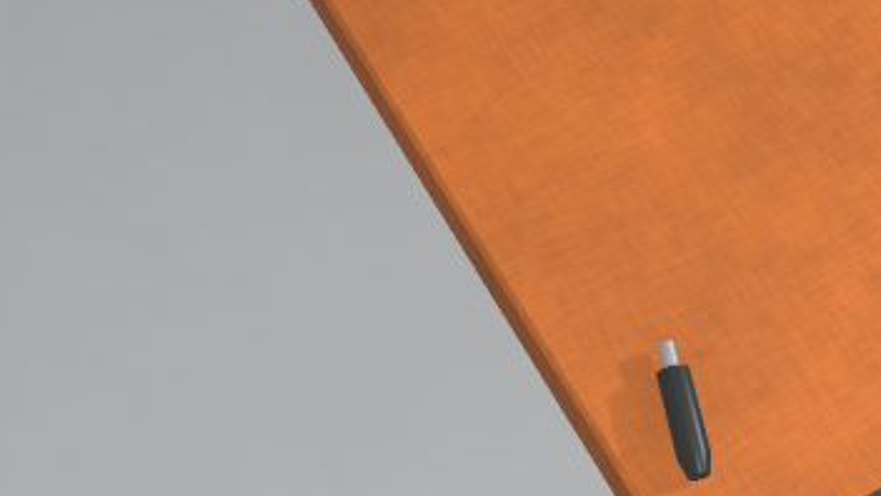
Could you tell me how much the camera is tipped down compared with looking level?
62°
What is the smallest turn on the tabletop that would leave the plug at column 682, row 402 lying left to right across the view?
81°
